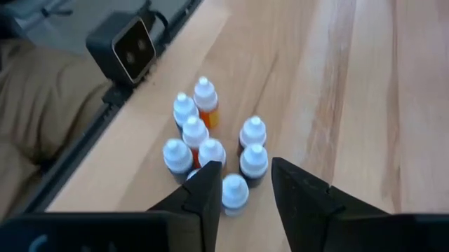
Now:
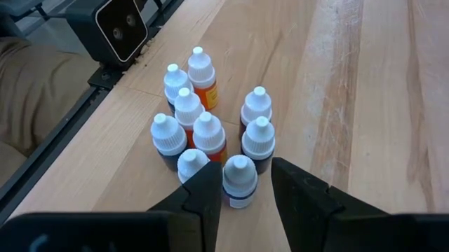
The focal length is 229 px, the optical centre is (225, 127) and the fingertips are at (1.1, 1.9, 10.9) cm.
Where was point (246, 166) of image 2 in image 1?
[240, 185]
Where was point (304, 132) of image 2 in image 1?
[294, 149]
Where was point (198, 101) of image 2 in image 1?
[203, 127]
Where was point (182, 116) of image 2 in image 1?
[190, 139]
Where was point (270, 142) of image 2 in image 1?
[263, 164]
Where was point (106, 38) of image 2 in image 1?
[121, 63]
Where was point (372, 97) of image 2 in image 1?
[356, 118]
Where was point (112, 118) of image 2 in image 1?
[125, 134]
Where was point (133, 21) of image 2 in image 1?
[143, 44]
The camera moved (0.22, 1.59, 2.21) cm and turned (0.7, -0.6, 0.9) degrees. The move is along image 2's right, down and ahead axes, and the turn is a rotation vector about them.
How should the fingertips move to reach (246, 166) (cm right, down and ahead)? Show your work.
In image 1: (240, 185)
Lens distortion: small
With the camera's turn undone = (240, 185) rotated by (-0.7, 0.6, -0.9) degrees = (243, 188)
Shift in y = 188 − 166 = 22 px
Pixels from centre = 188 − 127 = 61 px
Depth = (focal length × move down − pixels from centre × move ahead) ÷ shift = (229 × 1.59 − 61 × 2.21) ÷ 22 = (364.11 − 134.81) ÷ 22 = 229.3 ÷ 22 = 10.4 cm
Right of the camera = (x − centre x) × depth ÷ focal length = (246 − 225) × 10.4 ÷ 229 = 1.0 cm
Down from the camera = (y − centre y) × depth ÷ focal length = (166 − 127) × 10.4 ÷ 229 = 1.8 cm
Offset = (right, down, depth) − fingertips = (1.0, 1.8, 10.4) − (1.1, 1.9, 10.9) = (-0.1, -0.1, -0.5) cm
Would closing now pinch that exact spot? yes
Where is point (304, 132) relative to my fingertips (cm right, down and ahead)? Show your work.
In image 1: (294, 149)
Lens distortion: small
With the camera's turn undone = (294, 149) rotated by (-0.7, 0.6, -0.9) degrees = (297, 151)
Shift in y = 151 − 132 = 19 px
Pixels from centre = 151 − 127 = 24 px
Depth = (focal length × move down − pixels from centre × move ahead) ÷ shift = (229 × 1.59 − 24 × 2.21) ÷ 19 = (364.11 − 53.04) ÷ 19 = 311.07 ÷ 19 = 16.4 cm
Right of the camera = (x − centre x) × depth ÷ focal length = (304 − 225) × 16.4 ÷ 229 = 5.7 cm
Down from the camera = (y − centre y) × depth ÷ focal length = (132 − 127) × 16.4 ÷ 229 = 0.4 cm
Offset = (right, down, depth) − fingertips = (5.7, 0.4, 16.4) − (1.1, 1.9, 10.9) = (4.6, -1.5, 5.5) cm
Would closing now pinch that exact spot? no
